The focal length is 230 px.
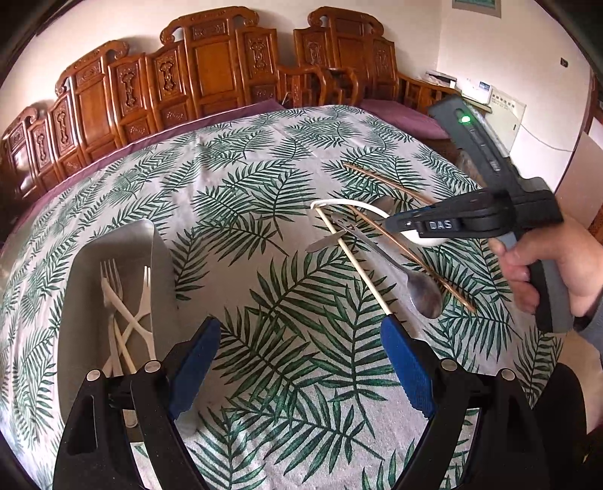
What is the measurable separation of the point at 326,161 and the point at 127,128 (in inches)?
46.51

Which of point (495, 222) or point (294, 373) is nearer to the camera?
point (495, 222)

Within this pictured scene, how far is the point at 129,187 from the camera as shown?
350 mm

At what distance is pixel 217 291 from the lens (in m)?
0.213

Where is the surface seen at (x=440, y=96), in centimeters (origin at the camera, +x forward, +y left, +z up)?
(89.8, -78.8, 90.4)

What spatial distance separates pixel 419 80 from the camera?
100.7 cm

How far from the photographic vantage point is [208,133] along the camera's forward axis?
484 millimetres

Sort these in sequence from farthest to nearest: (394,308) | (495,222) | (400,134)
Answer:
(400,134) > (394,308) > (495,222)

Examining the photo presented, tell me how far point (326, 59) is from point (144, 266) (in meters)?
1.413

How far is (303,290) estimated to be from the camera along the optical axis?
21.4 centimetres

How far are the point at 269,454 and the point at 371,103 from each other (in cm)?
140.2

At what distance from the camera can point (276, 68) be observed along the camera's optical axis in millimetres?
928

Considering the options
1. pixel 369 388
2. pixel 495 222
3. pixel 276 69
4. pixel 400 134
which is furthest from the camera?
pixel 276 69

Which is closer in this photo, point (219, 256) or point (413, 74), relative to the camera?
point (219, 256)

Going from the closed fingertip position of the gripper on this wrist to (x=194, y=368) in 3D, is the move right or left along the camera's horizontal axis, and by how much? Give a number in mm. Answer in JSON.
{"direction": "left", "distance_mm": 46}

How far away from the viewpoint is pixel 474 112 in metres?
0.099

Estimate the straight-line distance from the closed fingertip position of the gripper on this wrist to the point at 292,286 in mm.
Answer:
87

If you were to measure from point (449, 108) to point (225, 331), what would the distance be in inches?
9.80

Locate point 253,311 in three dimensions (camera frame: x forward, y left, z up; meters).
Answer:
(0.200, 0.043, -0.049)

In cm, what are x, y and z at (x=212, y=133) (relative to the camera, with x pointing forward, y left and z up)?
(48.4, 21.8, 30.4)

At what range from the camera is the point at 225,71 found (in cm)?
86.5

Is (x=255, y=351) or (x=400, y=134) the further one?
(x=400, y=134)

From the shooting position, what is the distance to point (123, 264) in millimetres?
218

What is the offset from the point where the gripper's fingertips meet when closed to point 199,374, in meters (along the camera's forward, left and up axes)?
(-0.044, 0.045, -0.018)

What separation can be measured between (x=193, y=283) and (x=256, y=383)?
0.119 meters

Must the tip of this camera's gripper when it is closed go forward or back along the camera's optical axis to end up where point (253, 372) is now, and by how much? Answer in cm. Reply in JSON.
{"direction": "forward", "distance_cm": 3.5}

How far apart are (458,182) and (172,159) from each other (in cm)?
58.2
